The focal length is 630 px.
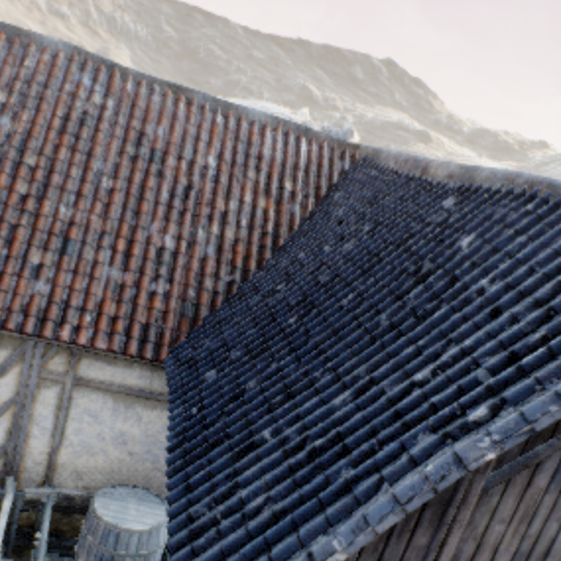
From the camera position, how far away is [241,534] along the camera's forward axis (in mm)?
3785

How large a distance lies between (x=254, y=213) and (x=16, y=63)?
3686mm

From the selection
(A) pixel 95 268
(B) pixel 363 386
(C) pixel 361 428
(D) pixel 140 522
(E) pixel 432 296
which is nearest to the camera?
(C) pixel 361 428

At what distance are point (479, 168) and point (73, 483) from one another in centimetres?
604

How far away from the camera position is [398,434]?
12.5 feet

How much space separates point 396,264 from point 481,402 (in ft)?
8.02

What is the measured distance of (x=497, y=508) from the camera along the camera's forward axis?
3.95 metres

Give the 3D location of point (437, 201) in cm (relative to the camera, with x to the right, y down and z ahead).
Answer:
(165, -78, 664)

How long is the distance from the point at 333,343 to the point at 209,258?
3347 millimetres

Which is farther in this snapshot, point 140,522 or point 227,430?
point 140,522

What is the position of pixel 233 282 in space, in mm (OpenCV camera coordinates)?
(-597, 68, 8253)

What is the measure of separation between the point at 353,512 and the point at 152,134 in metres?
6.87

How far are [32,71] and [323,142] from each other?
420 centimetres

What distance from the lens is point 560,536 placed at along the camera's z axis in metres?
4.12

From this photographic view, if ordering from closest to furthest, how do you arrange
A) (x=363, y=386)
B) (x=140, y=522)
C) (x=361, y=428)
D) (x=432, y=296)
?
(x=361, y=428), (x=363, y=386), (x=432, y=296), (x=140, y=522)

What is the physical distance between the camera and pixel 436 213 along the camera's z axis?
6443 mm

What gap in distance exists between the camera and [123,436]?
7.73 m

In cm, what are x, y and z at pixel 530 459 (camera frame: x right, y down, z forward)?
(159, 115, 384)

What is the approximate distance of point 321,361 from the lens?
205 inches

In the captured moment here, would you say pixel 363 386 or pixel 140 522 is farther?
pixel 140 522

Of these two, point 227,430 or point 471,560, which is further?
point 227,430

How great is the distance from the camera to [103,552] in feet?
22.6

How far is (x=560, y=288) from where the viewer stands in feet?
13.6
